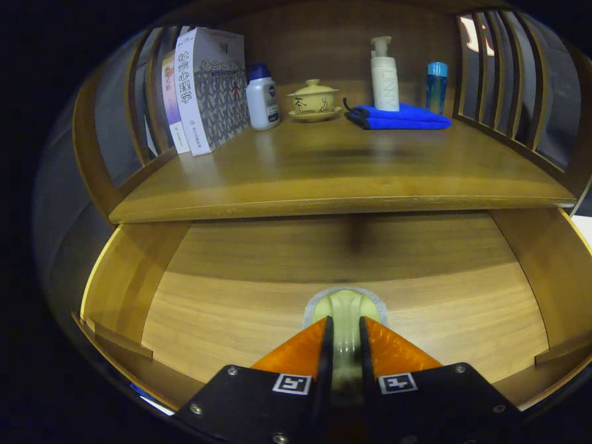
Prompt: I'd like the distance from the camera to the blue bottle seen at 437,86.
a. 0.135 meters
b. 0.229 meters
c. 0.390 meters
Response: b. 0.229 meters

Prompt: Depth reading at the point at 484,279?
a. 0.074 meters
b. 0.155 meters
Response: b. 0.155 meters

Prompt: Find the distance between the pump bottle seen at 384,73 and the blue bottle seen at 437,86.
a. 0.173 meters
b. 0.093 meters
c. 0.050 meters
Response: b. 0.093 meters

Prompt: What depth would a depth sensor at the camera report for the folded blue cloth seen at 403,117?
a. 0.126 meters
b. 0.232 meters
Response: b. 0.232 meters

